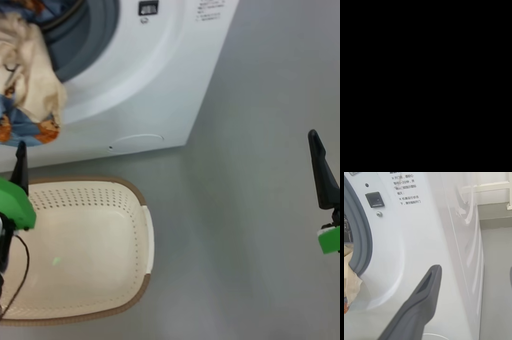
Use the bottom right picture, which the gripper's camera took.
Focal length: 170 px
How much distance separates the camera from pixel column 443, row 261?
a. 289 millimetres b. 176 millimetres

a.

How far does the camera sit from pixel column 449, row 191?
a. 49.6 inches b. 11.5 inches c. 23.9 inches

b.

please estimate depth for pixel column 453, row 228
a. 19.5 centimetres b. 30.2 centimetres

b.

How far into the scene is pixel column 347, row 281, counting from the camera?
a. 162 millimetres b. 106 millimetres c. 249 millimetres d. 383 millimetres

d.

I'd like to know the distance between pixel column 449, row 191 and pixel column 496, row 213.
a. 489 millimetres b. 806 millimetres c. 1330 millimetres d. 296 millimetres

b.

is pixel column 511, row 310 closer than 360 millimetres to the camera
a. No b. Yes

a.

